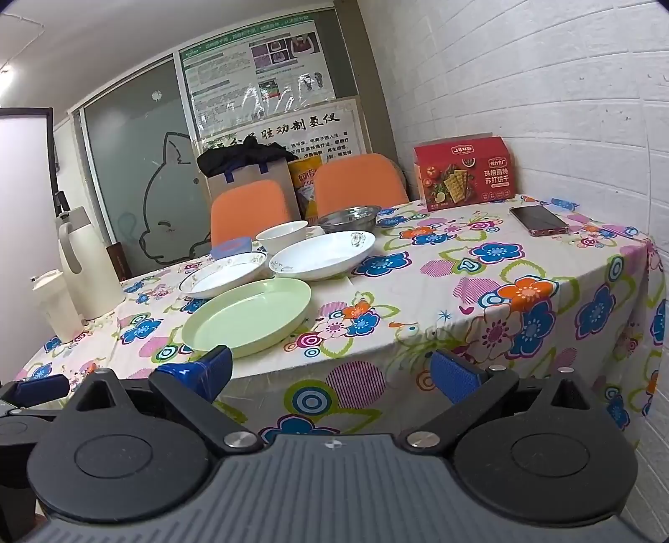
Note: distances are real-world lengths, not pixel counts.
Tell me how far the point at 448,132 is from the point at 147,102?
1677 millimetres

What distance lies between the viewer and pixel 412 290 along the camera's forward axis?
14.65 inches

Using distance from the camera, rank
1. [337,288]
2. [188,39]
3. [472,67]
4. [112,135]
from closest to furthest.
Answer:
[337,288] → [472,67] → [188,39] → [112,135]

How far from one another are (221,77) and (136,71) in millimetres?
599

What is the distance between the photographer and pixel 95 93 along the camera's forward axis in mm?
1302

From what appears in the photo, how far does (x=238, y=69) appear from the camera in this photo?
139.2 centimetres

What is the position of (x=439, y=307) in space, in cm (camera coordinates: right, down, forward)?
(11.2, 3.7, 32.3)

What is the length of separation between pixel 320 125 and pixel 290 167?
0.935 feet

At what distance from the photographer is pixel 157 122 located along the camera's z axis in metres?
1.474

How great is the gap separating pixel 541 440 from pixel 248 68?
6.080ft

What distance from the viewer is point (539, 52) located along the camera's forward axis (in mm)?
387

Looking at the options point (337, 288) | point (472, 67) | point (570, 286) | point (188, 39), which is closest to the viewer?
point (570, 286)

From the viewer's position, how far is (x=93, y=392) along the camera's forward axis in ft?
0.209

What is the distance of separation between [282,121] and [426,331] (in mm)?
1566

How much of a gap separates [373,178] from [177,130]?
1.197 metres

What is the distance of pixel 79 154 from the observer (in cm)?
145.4

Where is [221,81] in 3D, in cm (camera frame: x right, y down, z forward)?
(-63.1, -106.7, 141.0)

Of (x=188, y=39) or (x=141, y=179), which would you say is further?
(x=141, y=179)

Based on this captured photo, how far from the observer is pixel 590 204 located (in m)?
0.428

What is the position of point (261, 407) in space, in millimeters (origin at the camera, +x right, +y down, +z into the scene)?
(-79, 142, 304)

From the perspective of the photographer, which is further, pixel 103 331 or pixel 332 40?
pixel 332 40

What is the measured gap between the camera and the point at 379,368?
295 millimetres

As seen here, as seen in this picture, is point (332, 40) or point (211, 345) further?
point (332, 40)
